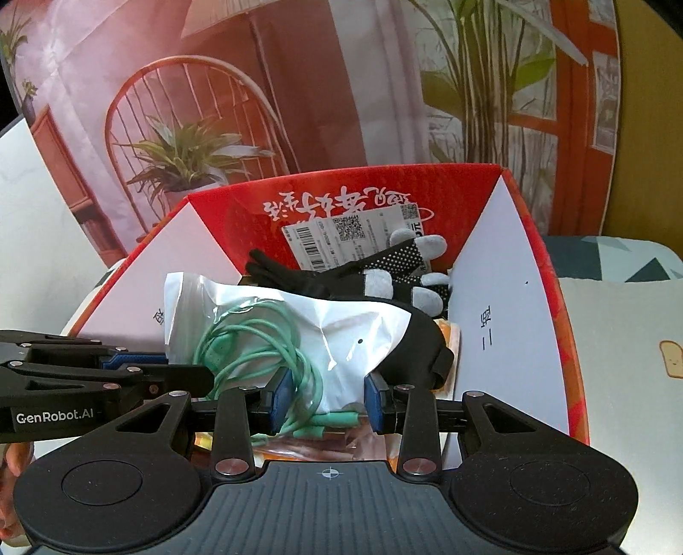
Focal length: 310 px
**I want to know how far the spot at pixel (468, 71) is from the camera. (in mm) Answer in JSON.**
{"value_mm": 297}

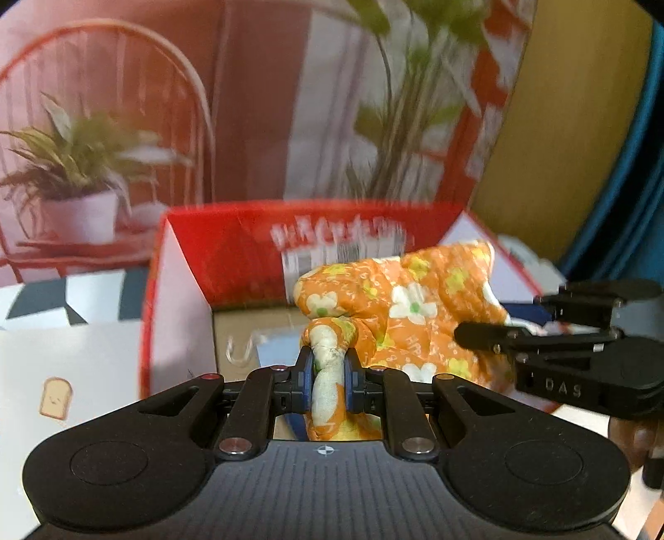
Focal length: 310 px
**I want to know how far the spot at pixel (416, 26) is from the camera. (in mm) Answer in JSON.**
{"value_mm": 304}

